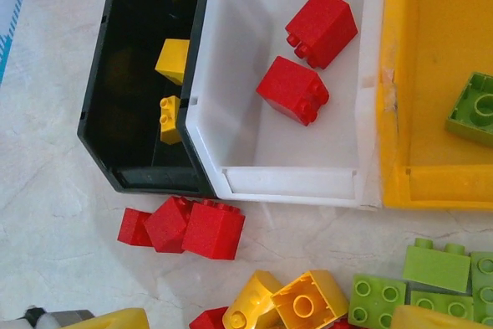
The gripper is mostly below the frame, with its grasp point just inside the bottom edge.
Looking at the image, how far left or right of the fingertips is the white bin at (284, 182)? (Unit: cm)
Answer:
1.2 centimeters right.
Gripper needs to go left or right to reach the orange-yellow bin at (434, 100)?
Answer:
The orange-yellow bin at (434, 100)? right.
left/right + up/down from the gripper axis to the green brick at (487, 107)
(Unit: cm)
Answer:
In the end effector's frame, pointing the fingers straight at the green brick at (487, 107) calls for a shift of 13.1 centimeters right and 3.7 centimeters up.
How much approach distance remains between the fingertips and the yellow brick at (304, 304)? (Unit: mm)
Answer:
Still 86 millimeters.
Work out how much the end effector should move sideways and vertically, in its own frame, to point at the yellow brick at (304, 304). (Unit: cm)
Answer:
Move the gripper 2.3 centimeters right and 7.4 centimeters down.
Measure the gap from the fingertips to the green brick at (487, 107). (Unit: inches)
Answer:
The gap is 7.4 inches.
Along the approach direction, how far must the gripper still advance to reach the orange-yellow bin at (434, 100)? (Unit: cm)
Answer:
15.8 centimeters or so.
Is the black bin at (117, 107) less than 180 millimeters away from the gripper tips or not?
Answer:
No
